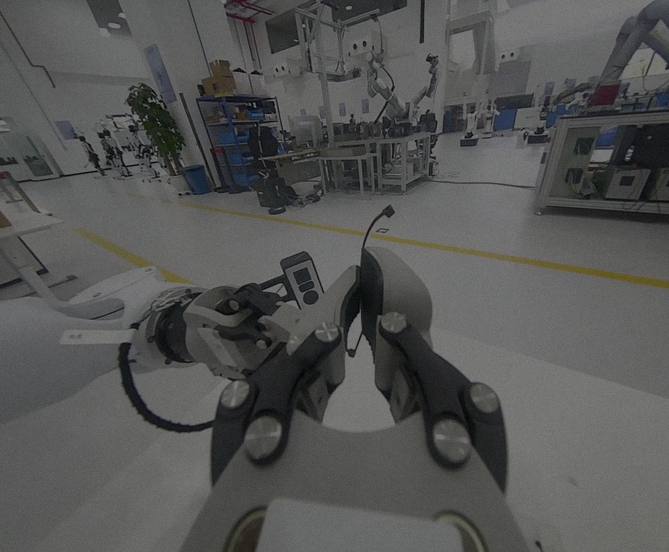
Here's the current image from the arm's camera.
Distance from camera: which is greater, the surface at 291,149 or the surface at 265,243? The surface at 291,149.
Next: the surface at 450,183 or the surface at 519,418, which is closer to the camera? The surface at 519,418.
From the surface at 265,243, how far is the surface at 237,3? 6.41 meters.
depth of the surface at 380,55 3.14 meters.
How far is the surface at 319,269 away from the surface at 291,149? 2.92 meters.
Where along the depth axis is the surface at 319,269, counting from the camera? 2.16 meters.
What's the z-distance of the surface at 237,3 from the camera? 5.42 meters.
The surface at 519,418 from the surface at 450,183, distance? 4.20 meters.
